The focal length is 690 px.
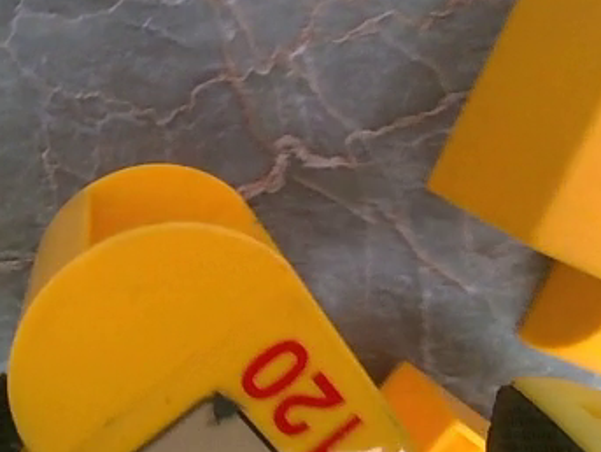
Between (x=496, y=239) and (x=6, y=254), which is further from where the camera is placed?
(x=496, y=239)

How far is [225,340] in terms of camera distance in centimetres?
8.4

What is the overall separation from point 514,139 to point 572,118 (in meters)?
0.01

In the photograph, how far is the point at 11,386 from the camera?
0.08m

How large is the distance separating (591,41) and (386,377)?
0.07 meters

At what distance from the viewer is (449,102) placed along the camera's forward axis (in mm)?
118

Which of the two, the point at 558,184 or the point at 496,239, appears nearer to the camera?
the point at 558,184

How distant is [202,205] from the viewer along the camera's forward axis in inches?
3.80

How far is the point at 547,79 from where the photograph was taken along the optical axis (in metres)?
0.10

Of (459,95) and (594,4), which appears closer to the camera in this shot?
(594,4)

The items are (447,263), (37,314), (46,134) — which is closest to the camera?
(37,314)

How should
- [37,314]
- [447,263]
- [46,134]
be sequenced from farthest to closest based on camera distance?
1. [447,263]
2. [46,134]
3. [37,314]

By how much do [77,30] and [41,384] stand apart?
5.1cm

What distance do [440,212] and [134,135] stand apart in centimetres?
5.5

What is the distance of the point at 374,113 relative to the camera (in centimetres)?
11.5

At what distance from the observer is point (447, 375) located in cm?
13.5

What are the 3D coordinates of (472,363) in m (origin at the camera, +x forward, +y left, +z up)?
(0.135, -0.032, -0.025)

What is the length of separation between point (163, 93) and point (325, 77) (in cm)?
2.6

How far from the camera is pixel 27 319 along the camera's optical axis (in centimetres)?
7.7

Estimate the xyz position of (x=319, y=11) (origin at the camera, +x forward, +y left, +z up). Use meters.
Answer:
(0.107, -0.003, 0.034)

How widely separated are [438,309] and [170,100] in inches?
2.44

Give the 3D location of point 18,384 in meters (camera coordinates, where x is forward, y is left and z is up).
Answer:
(0.079, 0.033, -0.018)

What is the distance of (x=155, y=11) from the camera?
0.328 ft
